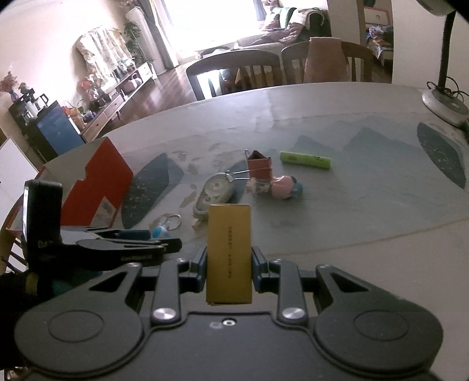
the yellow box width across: 0.026 metres
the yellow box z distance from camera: 0.126 metres
